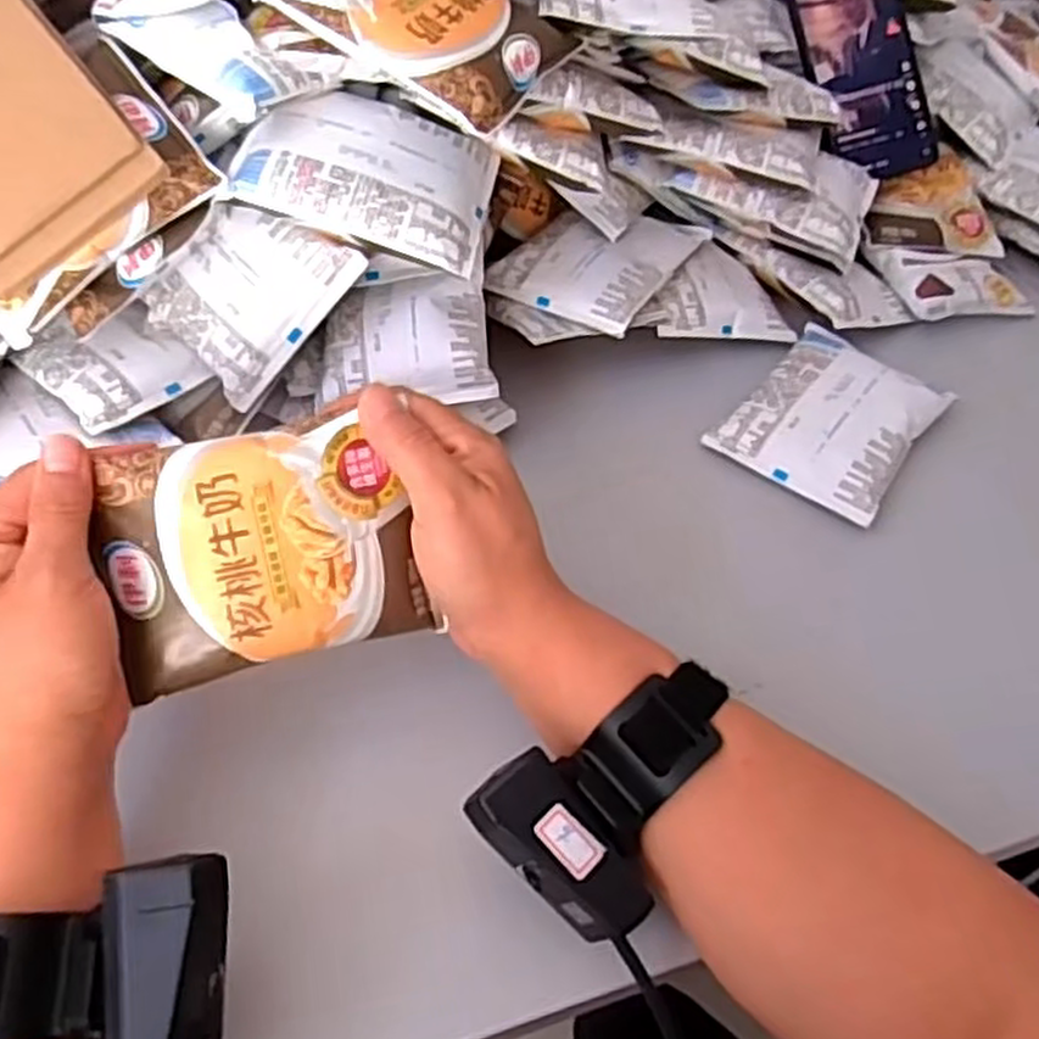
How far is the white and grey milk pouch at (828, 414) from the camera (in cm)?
52.9
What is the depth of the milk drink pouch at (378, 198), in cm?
46.7
